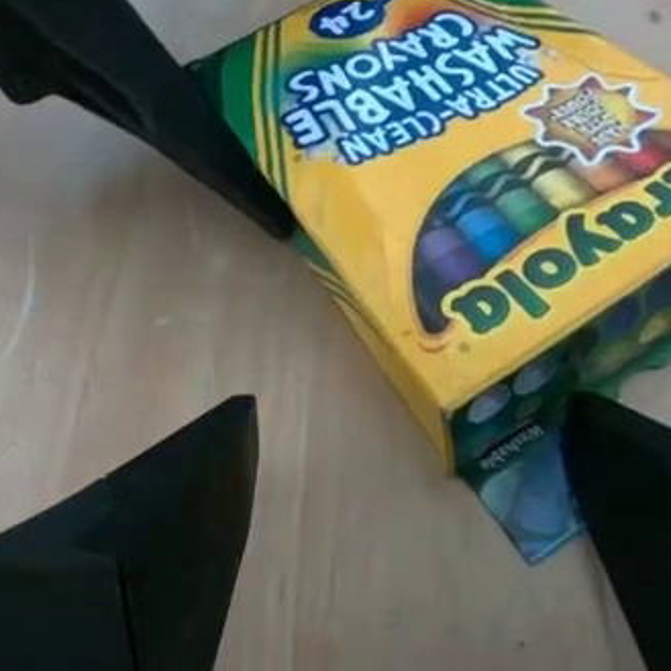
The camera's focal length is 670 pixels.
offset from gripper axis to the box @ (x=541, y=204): 2.0 centimeters to the right, then 3.5 centimeters up
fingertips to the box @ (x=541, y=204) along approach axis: 0.7 centimeters
